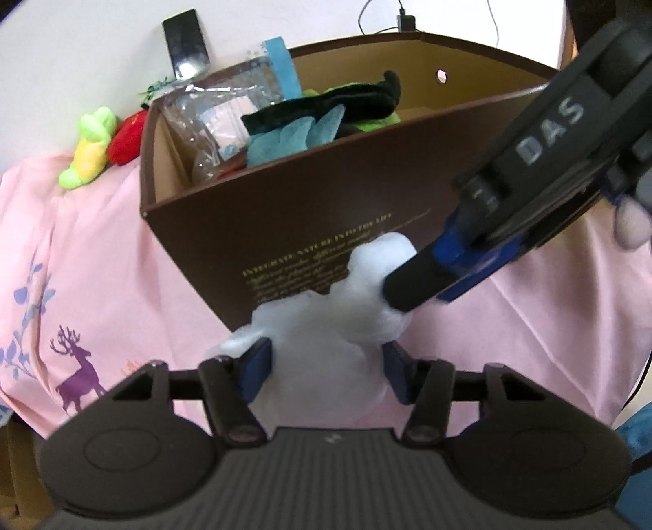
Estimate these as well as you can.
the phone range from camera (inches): 15.7
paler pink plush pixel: can't see any paler pink plush
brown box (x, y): column 326, row 196
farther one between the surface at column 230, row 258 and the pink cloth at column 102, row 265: pink cloth at column 102, row 265
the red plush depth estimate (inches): 14.9
